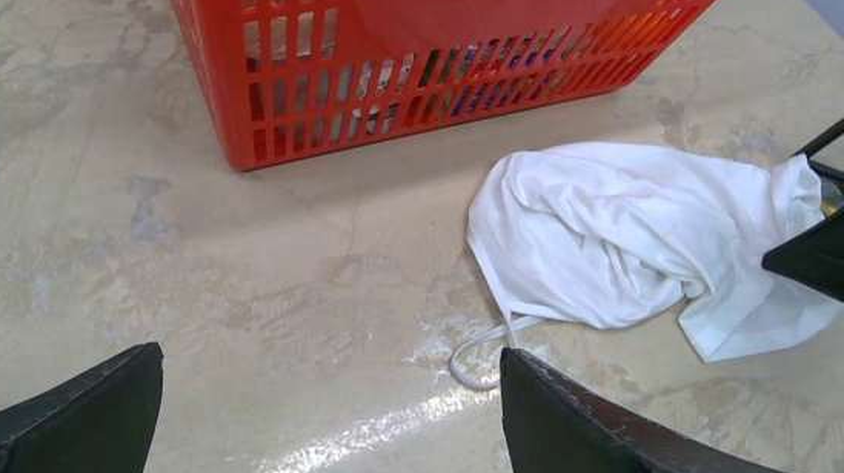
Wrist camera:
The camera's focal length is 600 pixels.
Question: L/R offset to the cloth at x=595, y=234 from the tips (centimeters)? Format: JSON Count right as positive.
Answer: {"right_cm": 18.8}

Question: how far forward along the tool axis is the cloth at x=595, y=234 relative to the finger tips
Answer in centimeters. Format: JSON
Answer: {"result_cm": 23.8}

